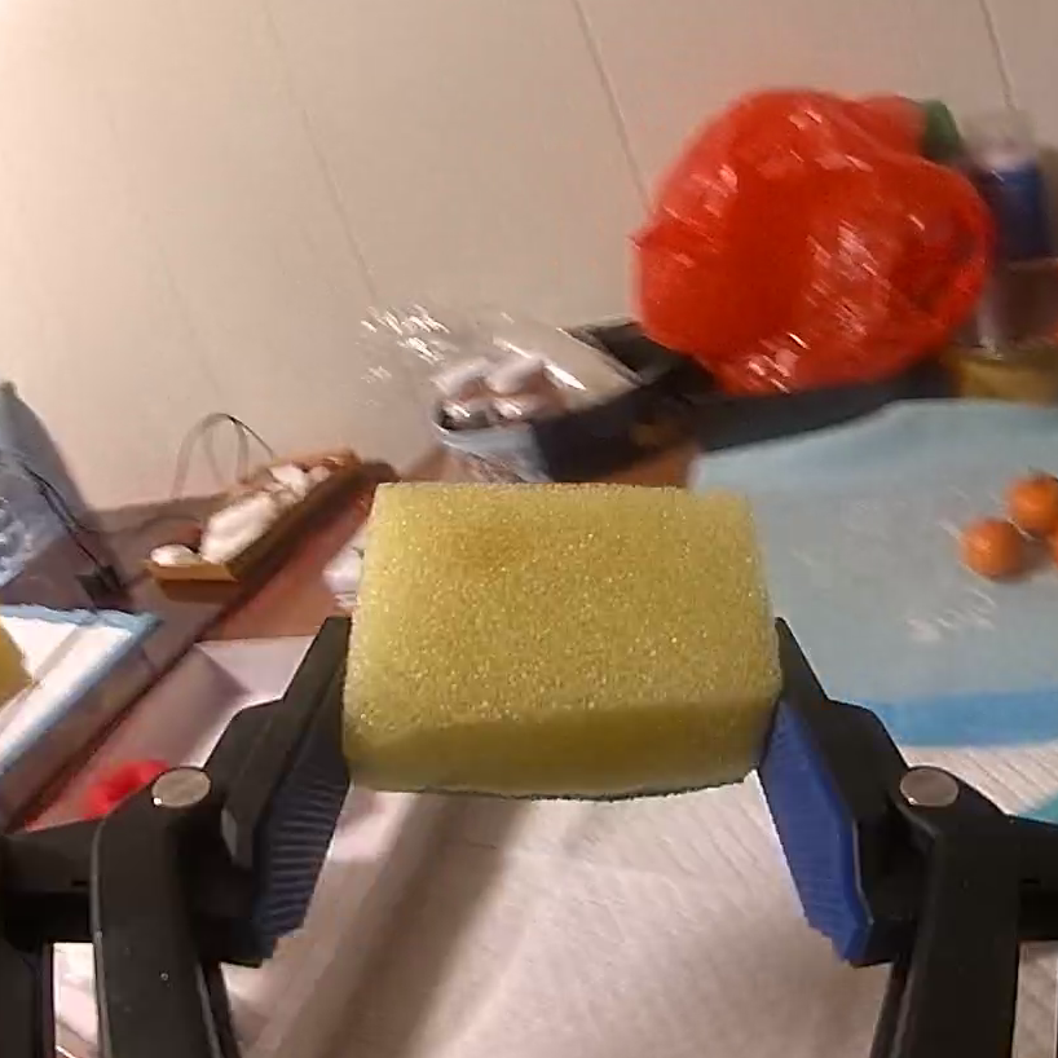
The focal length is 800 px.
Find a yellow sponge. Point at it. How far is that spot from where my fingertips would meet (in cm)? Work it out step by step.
Where the fingertips would meet: at (562, 645), depth ≈ 12.9 cm
Yellow sponge: at (558, 633), depth ≈ 10.2 cm
Forward = object depth − fingertip depth = 10.2 − 12.9 = -2.7 cm
Right of the fingertips ≈ -0.1 cm
Down from the fingertips ≈ -0.9 cm
Distance = √(forward² + right² + down²) = √((-2.7)² + (-0.1)² + (-0.9)²) = 2.8 cm
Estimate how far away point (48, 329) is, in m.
1.384
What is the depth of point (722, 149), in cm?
55.3
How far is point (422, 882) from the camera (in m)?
0.328
